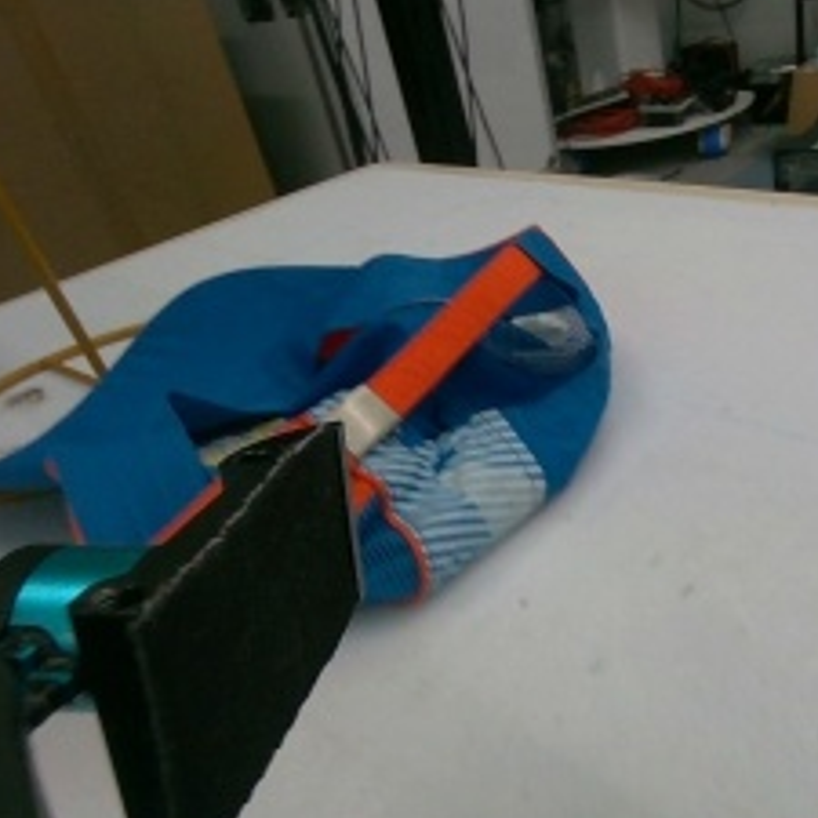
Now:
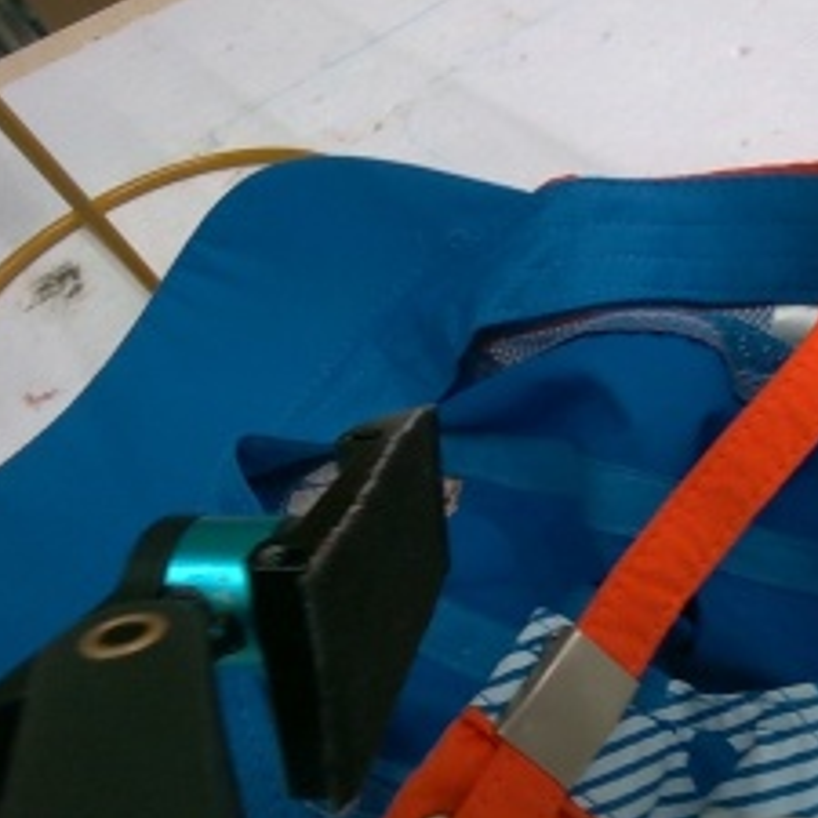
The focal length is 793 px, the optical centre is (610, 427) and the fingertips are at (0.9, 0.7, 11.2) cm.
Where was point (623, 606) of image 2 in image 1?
[390, 381]
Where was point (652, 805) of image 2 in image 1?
[409, 479]
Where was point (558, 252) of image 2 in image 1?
[376, 289]
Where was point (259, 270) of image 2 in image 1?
[183, 338]
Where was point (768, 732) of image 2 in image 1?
[471, 434]
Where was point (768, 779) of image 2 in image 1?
[471, 452]
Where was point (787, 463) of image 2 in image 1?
[483, 322]
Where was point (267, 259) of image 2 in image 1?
[188, 331]
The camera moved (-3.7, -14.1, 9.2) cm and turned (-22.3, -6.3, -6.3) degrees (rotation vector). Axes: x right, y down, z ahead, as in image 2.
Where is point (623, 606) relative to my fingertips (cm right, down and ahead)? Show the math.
In image 1: (390, 381)
Lens distortion: small
Without the rotation = (390, 381) rotated by (22.3, 6.3, 6.3) degrees = (488, 30)
Disparity in y = 30 - 606 = -576 px
Pixels from centre = 30 - 427 = -397 px
Depth = (focal length * move down - pixels from centre * move ahead) / disparity = (793 * (-14.1) - (-397) * 9.2) / (-576) = (-11181.3 - (-3652.4)) / (-576) = -7528.9 / (-576) = 13.1 cm
Right of the camera = (x - centre x) * depth / focal length = (623 - 610) * 13.1 / 793 = 0.2 cm
Down from the camera = (y - centre y) * depth / focal length = (606 - 427) * 13.1 / 793 = 3.0 cm
From the fingertips = (right, down, depth) - fingertips = (0.2, 3.0, 13.1) - (0.9, 0.7, 11.2) = (-0.7, 2.3, 1.9) cm
Would closing now pinch that exact spot? no
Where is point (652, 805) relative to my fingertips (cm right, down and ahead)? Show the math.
In image 1: (409, 479)
Lens distortion: small
Without the rotation = (409, 479) rotated by (22.3, 6.3, 6.3) degrees = (505, 145)
Disparity in y = 145 - 805 = -660 px
Pixels from centre = 145 - 427 = -282 px
Depth = (focal length * move down - pixels from centre * move ahead) / disparity = (793 * (-14.1) - (-282) * 9.2) / (-660) = (-11181.3 - (-2594.4)) / (-660) = -8586.9 / (-660) = 13.0 cm
Right of the camera = (x - centre x) * depth / focal length = (652 - 610) * 13.0 / 793 = 0.7 cm
Down from the camera = (y - centre y) * depth / focal length = (805 - 427) * 13.0 / 793 = 6.2 cm
From the fingertips = (right, down, depth) - fingertips = (0.7, 6.2, 13.0) - (0.9, 0.7, 11.2) = (-0.2, 5.5, 1.8) cm
Would closing now pinch that exact spot? no
